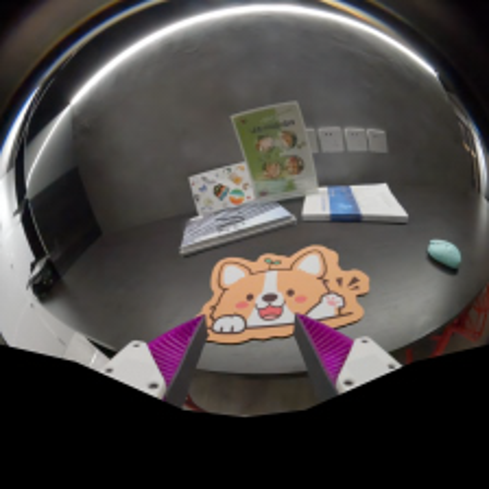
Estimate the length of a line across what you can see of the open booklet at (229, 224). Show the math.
Actual size ≈ 30.3 cm
Edge pixels: (182, 238), (285, 208)
Size in pixels = √((285 - 182)² + (238 - 208)²) = 107 px
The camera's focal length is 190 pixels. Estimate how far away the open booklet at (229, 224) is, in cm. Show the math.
Distance from the camera = focal length × actual size / size in pixels = 190 × 30.3 / 107 = 53.8 cm
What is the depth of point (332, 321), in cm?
21.5
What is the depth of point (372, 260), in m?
0.292
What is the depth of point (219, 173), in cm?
63.3
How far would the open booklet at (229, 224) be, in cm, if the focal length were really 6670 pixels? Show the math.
Distance from the camera = focal length × actual size / size in pixels = 6670 × 30.3 / 107 = 1888.8 cm
